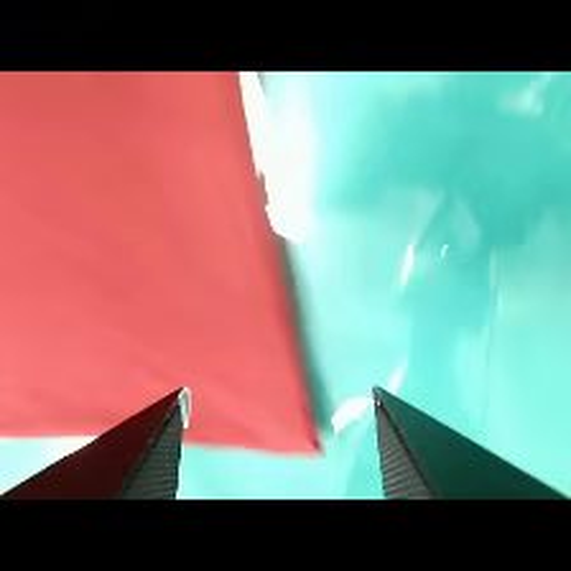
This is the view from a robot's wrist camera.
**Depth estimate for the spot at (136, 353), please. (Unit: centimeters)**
approx. 28.4 centimeters

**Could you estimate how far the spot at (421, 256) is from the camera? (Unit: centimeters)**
approx. 21.3 centimeters

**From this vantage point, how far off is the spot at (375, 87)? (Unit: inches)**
approx. 7.2 inches

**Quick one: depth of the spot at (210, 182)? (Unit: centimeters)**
approx. 21.8 centimeters

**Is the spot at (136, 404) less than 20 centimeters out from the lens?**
nope

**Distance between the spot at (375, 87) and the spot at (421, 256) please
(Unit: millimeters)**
approx. 62 millimeters

